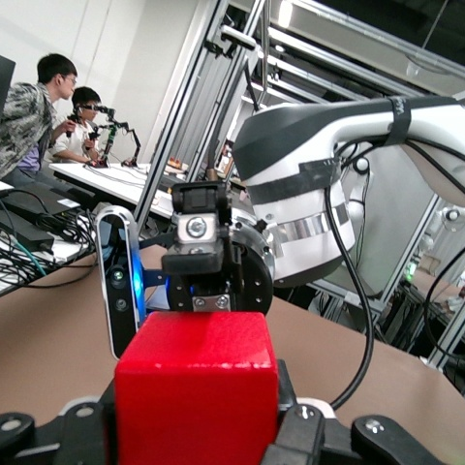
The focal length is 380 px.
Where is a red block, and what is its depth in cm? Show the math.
Position in the image: (198, 377)
Opposite edges: (115, 388), (277, 388)
Apparent span = 277 - 115 = 162 px
Real span ~ 4.8 cm
Depth = focal length * real span / apparent span = 380 * 4.8 / 162 = 11.3 cm
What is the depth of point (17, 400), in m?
0.512
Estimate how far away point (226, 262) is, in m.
0.175
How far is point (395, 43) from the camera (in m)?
1.934
